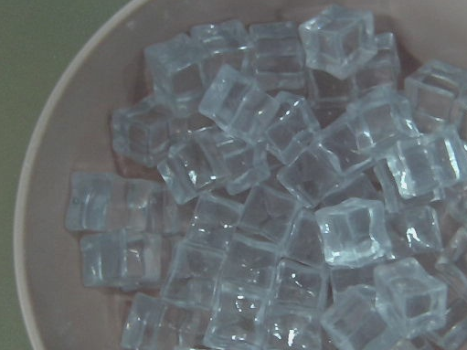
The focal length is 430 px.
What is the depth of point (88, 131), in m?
0.166
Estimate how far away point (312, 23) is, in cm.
18.0
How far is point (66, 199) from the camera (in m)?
0.165
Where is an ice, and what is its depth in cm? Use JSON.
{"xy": [338, 38], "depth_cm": 17.6}
